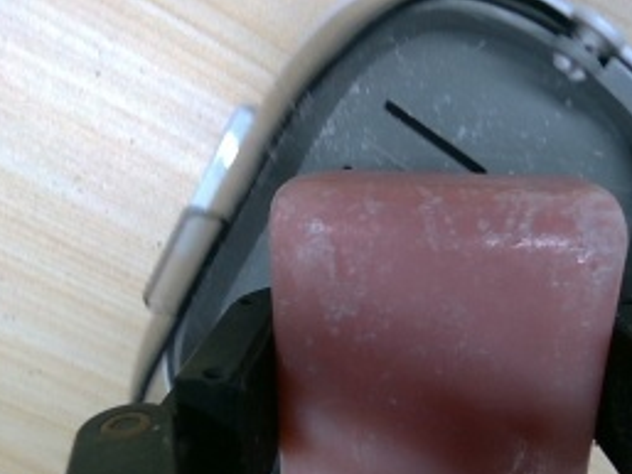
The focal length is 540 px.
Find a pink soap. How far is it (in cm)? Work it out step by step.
Position in the image: (446, 273)
Edge pixels: (281, 379), (601, 379)
Span in the image = 601 - 281 = 320 px
Actual span: about 4.8 cm
Distance from the camera = focal length * actual span / span in the image = 540 * 4.8 / 320 = 8.1 cm
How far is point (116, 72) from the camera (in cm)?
13.6
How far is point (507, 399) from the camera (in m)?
0.079
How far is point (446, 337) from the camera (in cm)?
7.7
